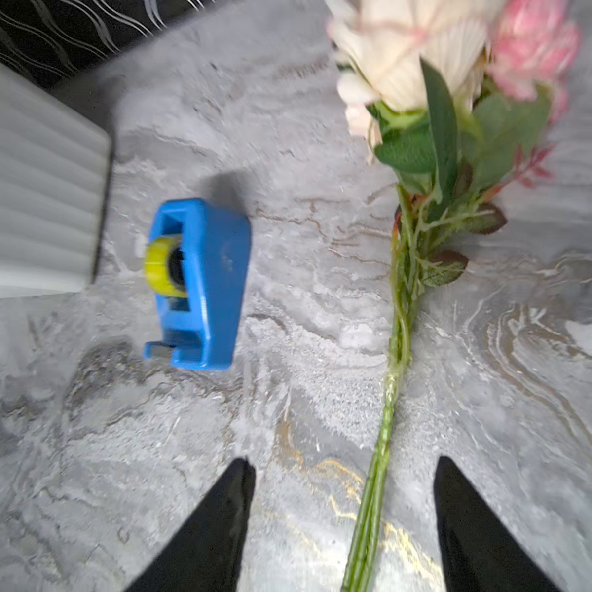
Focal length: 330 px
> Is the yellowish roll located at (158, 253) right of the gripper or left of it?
It's left for the yellowish roll located at (158, 253).
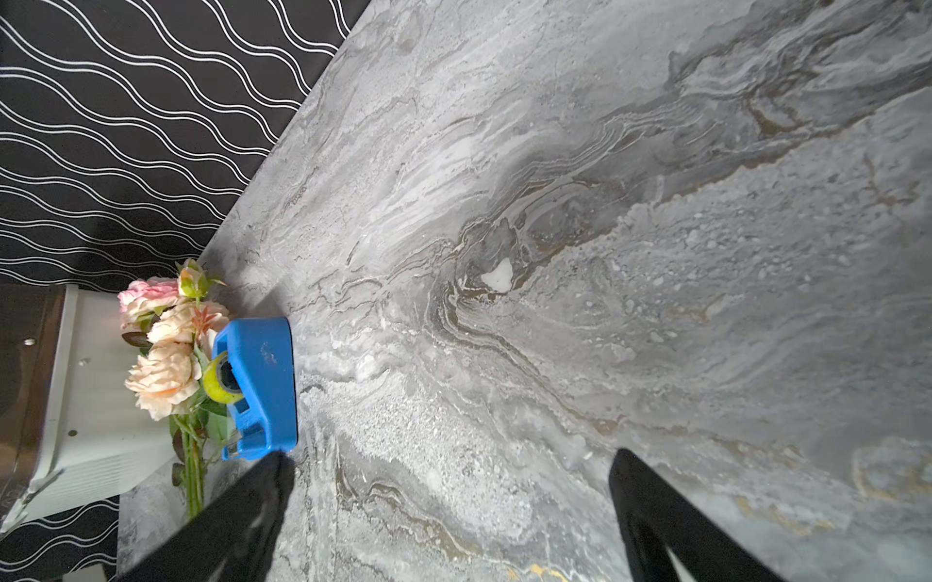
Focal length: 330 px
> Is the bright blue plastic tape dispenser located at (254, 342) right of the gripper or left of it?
It's left for the bright blue plastic tape dispenser located at (254, 342).
